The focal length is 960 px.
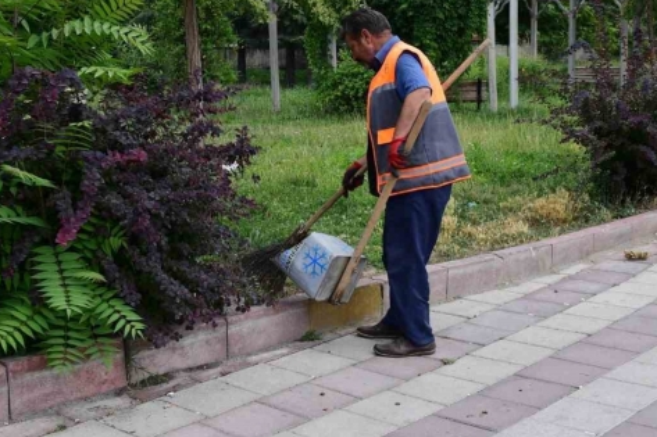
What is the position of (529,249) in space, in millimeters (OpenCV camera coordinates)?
(1424, 215, 6783)

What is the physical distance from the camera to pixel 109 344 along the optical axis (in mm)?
4376

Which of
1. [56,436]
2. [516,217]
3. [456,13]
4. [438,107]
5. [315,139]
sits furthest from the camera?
[456,13]

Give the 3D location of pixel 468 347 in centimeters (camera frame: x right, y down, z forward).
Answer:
(77, 71, 525)

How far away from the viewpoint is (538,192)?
853 cm

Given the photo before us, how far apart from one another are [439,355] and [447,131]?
1202 millimetres

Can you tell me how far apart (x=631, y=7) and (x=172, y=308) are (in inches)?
690

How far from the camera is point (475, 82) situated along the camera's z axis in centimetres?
1846

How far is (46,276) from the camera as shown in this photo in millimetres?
4171

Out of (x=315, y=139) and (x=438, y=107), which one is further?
(x=315, y=139)

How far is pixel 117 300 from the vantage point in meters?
4.29

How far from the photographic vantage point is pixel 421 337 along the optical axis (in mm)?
5122

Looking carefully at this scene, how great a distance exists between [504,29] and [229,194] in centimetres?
2784

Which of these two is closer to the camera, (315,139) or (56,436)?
(56,436)

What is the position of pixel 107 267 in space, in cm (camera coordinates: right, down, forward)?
(-99, 22, 428)

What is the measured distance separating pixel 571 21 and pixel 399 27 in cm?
315

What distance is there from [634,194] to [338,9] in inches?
173

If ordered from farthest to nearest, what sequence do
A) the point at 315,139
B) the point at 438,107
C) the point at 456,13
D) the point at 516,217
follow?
the point at 456,13 > the point at 315,139 > the point at 516,217 > the point at 438,107

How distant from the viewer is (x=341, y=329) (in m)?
5.58

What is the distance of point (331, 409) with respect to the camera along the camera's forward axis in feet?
14.3

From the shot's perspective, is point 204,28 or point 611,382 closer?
point 611,382

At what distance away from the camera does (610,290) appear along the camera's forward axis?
6401 mm

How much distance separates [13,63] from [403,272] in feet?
7.35
